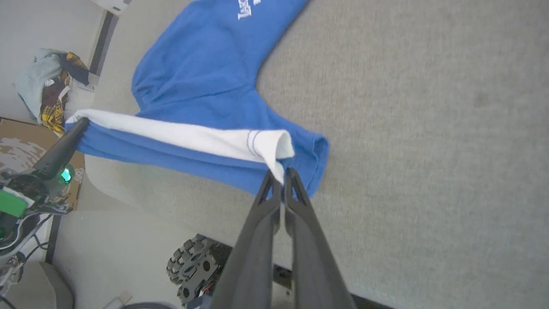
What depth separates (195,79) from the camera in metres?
0.25

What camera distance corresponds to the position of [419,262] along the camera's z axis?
0.14 m

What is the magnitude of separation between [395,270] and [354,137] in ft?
0.34

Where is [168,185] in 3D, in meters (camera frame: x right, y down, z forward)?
(-0.151, 0.047, 0.301)

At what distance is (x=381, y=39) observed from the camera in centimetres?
16.9

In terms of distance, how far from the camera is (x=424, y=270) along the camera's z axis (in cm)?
14.2

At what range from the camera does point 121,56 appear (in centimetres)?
44.3

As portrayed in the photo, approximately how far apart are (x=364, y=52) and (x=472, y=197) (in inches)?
5.16

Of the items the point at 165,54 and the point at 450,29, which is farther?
the point at 165,54

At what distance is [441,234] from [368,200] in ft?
0.17

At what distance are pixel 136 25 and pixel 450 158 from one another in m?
0.56

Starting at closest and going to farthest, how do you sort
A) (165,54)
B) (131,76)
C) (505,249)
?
(505,249)
(165,54)
(131,76)

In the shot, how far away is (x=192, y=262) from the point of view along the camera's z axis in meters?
0.48

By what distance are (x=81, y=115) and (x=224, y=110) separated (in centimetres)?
20.0

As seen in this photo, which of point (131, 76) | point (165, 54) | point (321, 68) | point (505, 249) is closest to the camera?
point (505, 249)

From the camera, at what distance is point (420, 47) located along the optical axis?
15.3 centimetres

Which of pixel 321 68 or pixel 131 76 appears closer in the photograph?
pixel 321 68

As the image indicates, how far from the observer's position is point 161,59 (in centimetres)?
29.9

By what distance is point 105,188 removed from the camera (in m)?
0.41

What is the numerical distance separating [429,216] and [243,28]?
243 millimetres

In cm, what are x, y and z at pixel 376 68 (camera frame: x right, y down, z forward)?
(8.2, -6.8, 16.8)

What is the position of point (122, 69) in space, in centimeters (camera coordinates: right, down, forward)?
(-31.2, -17.1, 42.6)
